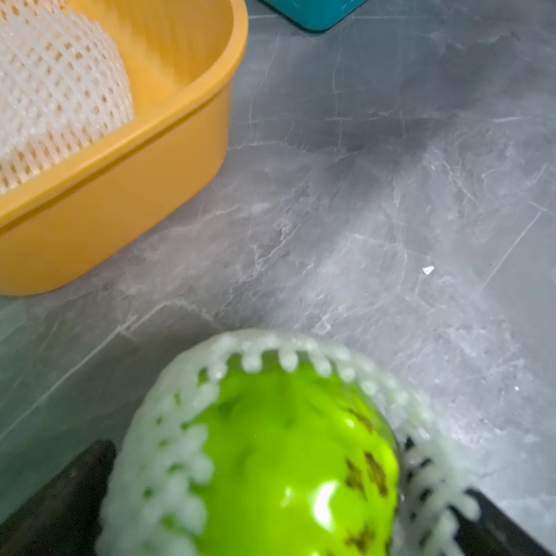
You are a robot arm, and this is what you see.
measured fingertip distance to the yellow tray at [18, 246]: 0.102 m
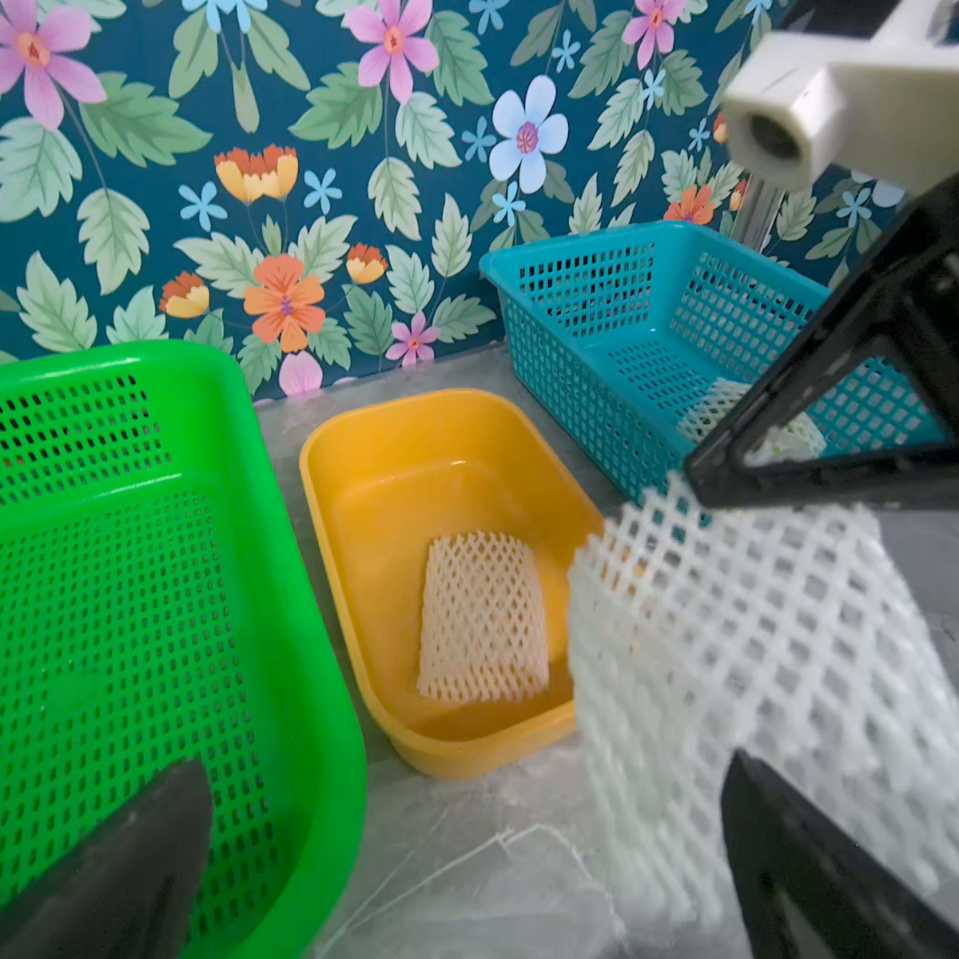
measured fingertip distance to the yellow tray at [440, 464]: 0.350 m
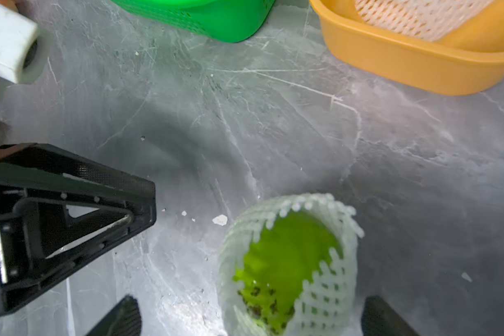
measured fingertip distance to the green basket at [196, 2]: 0.181 m
